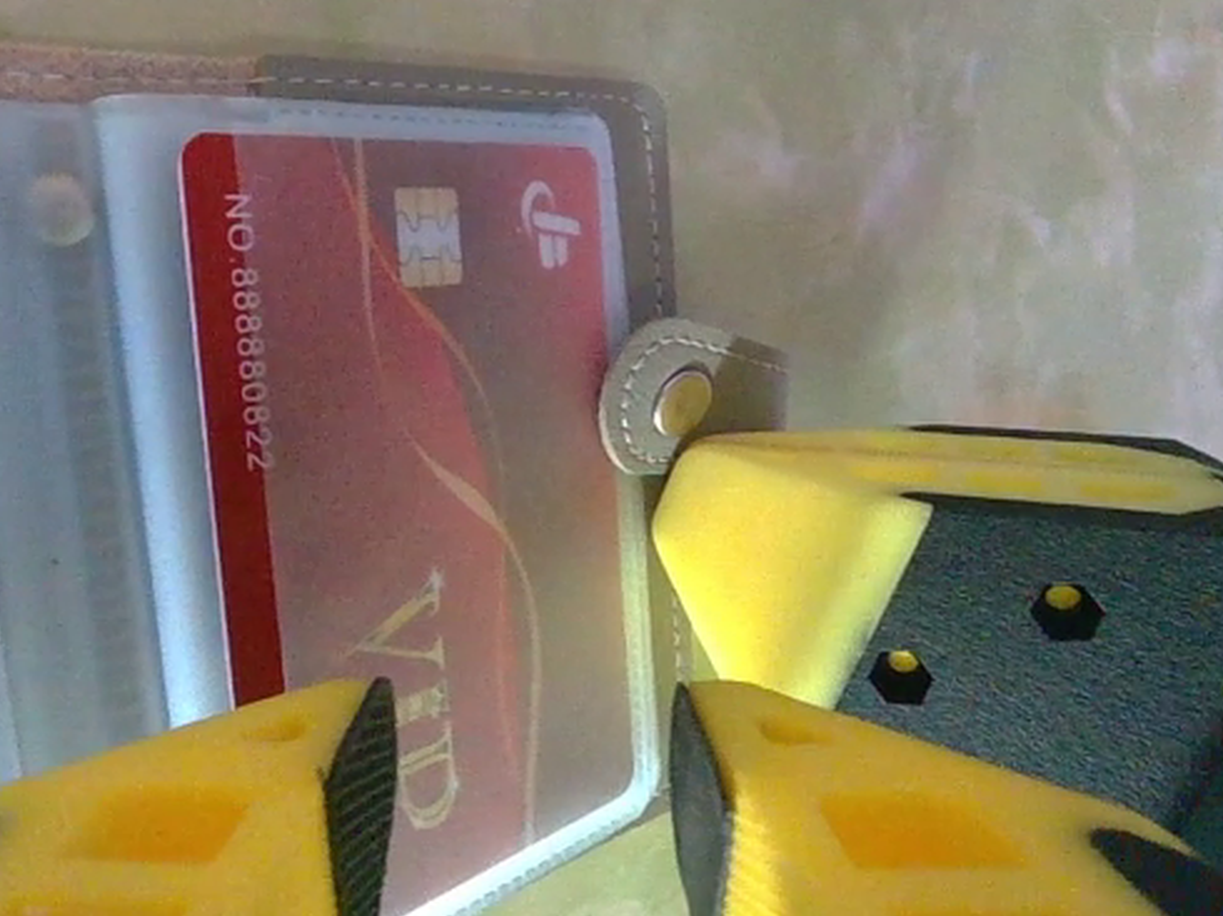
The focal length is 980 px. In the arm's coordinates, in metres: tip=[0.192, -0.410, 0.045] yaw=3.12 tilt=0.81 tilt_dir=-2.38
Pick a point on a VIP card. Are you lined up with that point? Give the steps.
VIP card: at (398, 512)
Where the gripper would land if lowered straight down: (417, 621)
Error right in the picture ≈ -0.003 m
Error up in the picture ≈ 0.012 m
Picture right, in the arm's axes = (cos(yaw), sin(yaw)) = (cos(3.12), sin(3.12)) = (-1.000, 0.022)
Picture up, in the arm's axes = (-sin(yaw), cos(yaw)) = (-0.022, -1.000)
Move = error right × picture right + error up × picture up = -0.003 × (-1.000, 0.022) + 0.012 × (-0.022, -1.000) = (0.003, -0.012) m
Target = tip + move = (0.192, -0.410) + (0.003, -0.012) = (0.195, -0.422) m
Distance to move = √(0.003² + (-0.012)²) = 0.012 m
Lined up (within 0.02 m)? 0.012 < 0.02, so yes
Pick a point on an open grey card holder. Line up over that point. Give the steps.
Open grey card holder: at (635, 175)
Where the gripper would land if lowered straight down: (417, 621)
Error right in the picture ≈ 0.037 m
Error up in the picture ≈ 0.057 m
Picture right, in the arm's axes = (cos(yaw), sin(yaw)) = (cos(3.12), sin(3.12)) = (-1.000, 0.022)
Picture up, in the arm's axes = (-sin(yaw), cos(yaw)) = (-0.022, -1.000)
Move = error right × picture right + error up × picture up = 0.037 × (-1.000, 0.022) + 0.057 × (-0.022, -1.000) = (-0.038, -0.056) m
Target = tip + move = (0.192, -0.410) + (-0.038, -0.056) = (0.154, -0.466) m
Distance to move = √((-0.038)² + (-0.056)²) = 0.068 m
Lined up before moving (within 0.02 m)? 0.068 ≥ 0.02, so no
